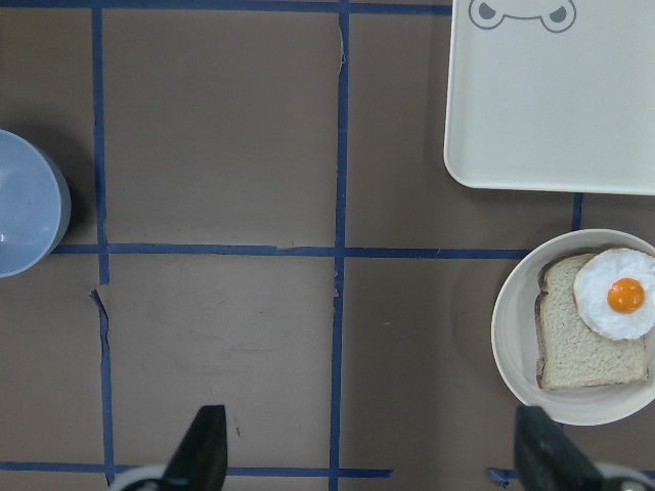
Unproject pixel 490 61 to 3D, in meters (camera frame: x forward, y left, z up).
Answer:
(0.464, -0.157, 0.182)

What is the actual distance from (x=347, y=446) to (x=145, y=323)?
247mm

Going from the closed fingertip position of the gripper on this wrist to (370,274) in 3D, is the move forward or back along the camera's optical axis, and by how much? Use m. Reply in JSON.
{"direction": "forward", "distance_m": 0.325}

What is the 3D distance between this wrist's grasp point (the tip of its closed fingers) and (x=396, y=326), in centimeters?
33.6

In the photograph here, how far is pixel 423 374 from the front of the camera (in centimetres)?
49.6

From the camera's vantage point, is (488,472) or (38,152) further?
(488,472)

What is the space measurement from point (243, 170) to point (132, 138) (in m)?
0.113

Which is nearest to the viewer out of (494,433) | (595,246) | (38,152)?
(38,152)

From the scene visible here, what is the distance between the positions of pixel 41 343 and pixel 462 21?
1.748ft

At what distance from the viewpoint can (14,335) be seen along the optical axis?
489mm

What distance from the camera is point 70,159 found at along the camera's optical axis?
47.2 centimetres

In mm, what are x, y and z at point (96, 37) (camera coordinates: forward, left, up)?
(460, 227, 205)

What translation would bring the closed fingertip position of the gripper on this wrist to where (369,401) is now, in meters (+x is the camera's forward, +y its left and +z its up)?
(0.338, -0.029, -0.104)

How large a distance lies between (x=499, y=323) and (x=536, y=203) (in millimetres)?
127

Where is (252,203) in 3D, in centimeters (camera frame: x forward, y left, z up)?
(47.7, 7.8, 4.5)

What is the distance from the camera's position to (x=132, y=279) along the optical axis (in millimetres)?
484

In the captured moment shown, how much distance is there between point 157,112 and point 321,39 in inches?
6.95

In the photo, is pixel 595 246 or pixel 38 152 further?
pixel 595 246

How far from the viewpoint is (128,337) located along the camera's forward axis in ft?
1.606

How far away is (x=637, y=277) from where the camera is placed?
460mm

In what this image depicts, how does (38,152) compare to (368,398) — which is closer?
(38,152)

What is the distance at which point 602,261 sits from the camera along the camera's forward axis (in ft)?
1.518

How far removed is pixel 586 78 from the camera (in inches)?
18.33

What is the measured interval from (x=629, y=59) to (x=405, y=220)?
269 millimetres

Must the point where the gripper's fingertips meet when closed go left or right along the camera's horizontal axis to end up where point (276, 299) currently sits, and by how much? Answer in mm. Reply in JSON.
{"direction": "left", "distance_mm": 67}

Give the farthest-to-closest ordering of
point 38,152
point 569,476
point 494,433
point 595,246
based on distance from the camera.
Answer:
point 494,433 → point 595,246 → point 38,152 → point 569,476

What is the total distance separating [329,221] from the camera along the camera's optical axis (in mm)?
479
